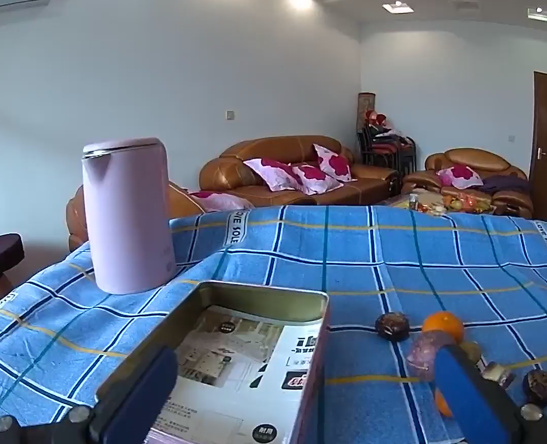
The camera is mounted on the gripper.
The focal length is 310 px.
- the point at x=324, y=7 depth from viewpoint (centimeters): 346.6
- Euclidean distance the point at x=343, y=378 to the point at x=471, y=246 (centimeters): 37.0
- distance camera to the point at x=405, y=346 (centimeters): 27.9
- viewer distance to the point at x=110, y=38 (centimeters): 182.2
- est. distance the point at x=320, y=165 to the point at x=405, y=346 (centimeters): 294.4
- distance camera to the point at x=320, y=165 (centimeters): 311.6
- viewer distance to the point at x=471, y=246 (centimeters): 46.2
